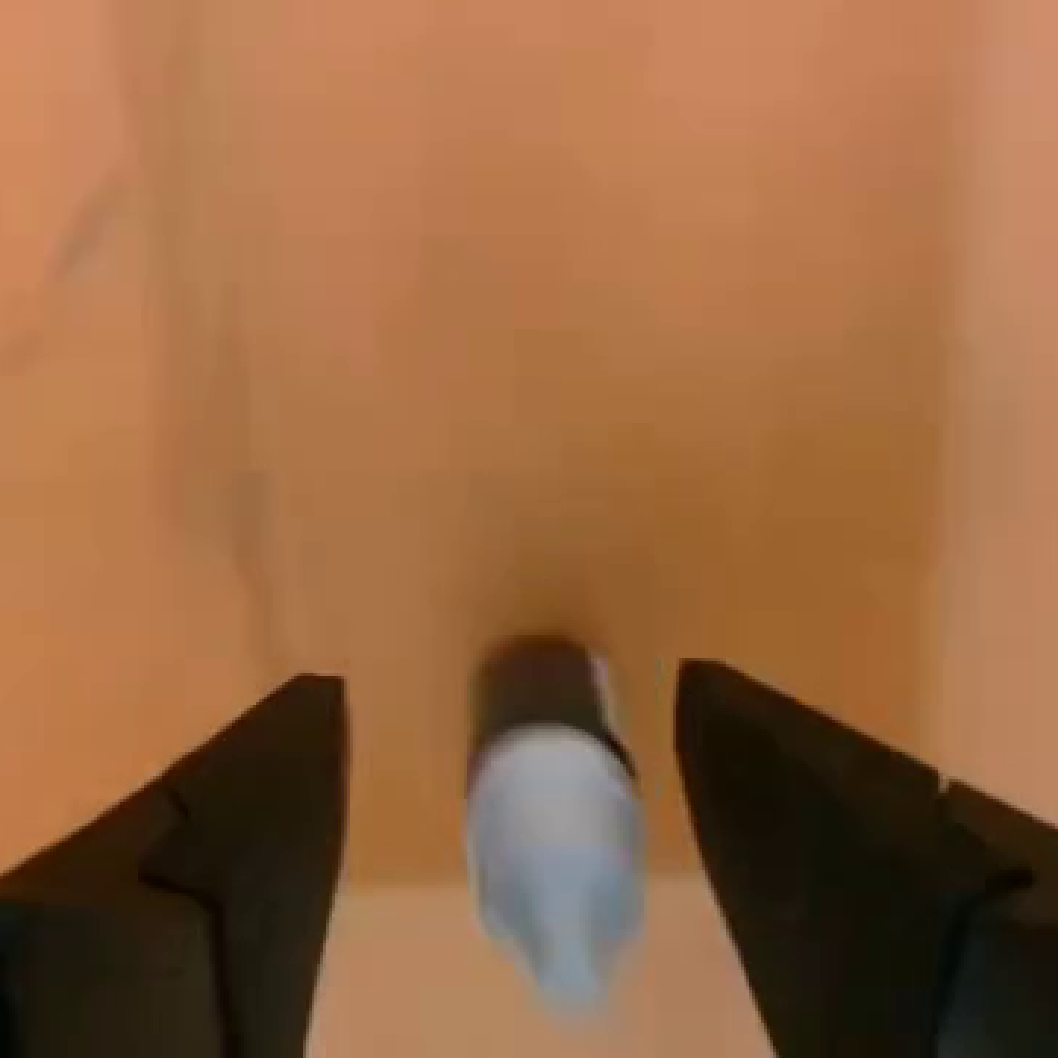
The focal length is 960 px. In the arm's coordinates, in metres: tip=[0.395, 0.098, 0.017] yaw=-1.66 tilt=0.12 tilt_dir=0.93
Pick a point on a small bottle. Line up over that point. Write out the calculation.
Small bottle: pixel (553, 818)
Going straight down, the gripper lands at: (517, 694)
Gap right in the picture ≈ 0.004 m
Gap up in the picture ≈ -0.002 m
Picture right, in the arm's axes = (cos(yaw), sin(yaw)) = (cos(-1.66), sin(-1.66)) = (-0.089, -0.996)
Picture up, in the arm's axes = (-sin(yaw), cos(yaw)) = (0.996, -0.089)
Move = gap right × picture right + gap up × picture up = 0.004 × (-0.089, -0.996) + (-0.002) × (0.996, -0.089) = (-0.002, -0.004) m
Goal = tip + move = (0.395, 0.098) + (-0.002, -0.004) = (0.393, 0.094) m
Distance to move = √((-0.002)² + (-0.004)²) = 0.004 m
Lined up before the move (within 0.02 m)? 0.004 < 0.02, so yes
